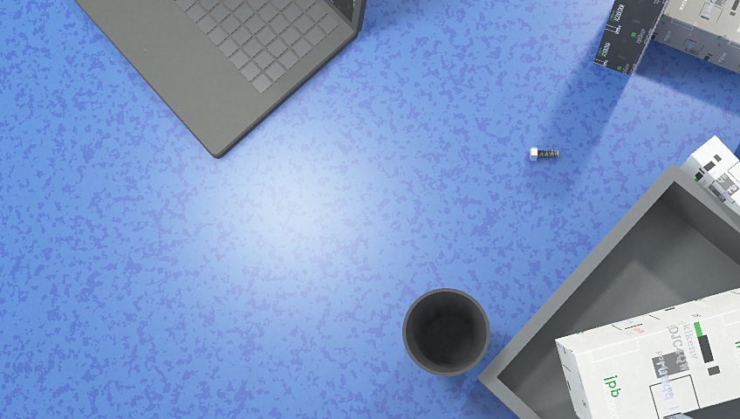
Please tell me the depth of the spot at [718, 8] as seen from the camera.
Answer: I'd estimate 79.1 centimeters.
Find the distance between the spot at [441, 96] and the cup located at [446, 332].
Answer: It comes to 24.3 centimeters.
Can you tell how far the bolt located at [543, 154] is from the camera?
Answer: Looks like 83.0 centimeters.
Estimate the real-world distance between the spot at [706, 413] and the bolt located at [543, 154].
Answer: Approximately 28.5 centimeters.
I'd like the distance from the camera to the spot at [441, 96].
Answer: Its depth is about 86.7 centimeters.
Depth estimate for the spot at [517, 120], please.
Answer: Maybe 85.1 centimeters.
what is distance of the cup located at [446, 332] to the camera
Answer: Its depth is about 80.9 centimeters.
